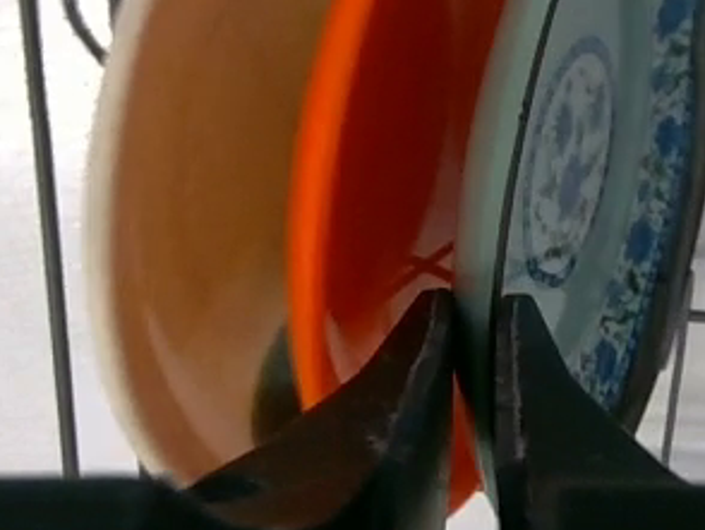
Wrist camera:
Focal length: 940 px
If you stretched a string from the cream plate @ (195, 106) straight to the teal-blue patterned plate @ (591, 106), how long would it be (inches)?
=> about 3.2 in
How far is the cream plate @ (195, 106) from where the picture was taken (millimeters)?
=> about 158 mm
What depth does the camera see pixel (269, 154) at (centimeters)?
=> about 17.3 cm
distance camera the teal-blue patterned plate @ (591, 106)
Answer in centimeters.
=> about 18.9 cm
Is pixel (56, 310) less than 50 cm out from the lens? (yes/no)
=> yes
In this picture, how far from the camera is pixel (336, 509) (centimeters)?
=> about 6.7 cm
